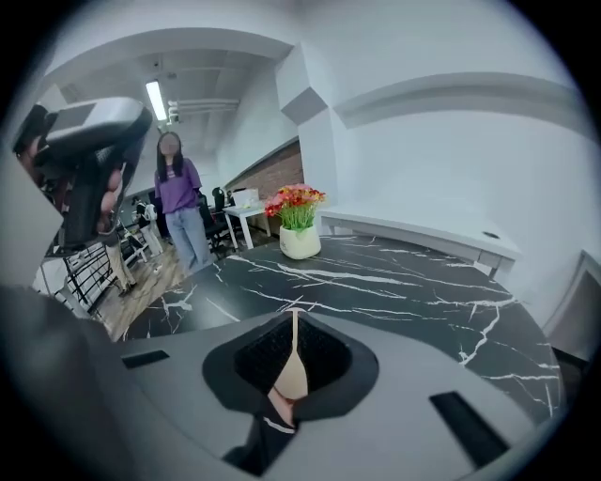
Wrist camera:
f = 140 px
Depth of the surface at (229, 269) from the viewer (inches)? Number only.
14.4
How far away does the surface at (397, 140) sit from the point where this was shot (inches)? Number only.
27.6
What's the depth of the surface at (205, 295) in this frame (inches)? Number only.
10.5
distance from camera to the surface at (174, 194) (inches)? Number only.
35.4
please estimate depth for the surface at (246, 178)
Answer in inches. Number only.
121.1
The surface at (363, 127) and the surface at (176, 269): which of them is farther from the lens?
surface at (176, 269)
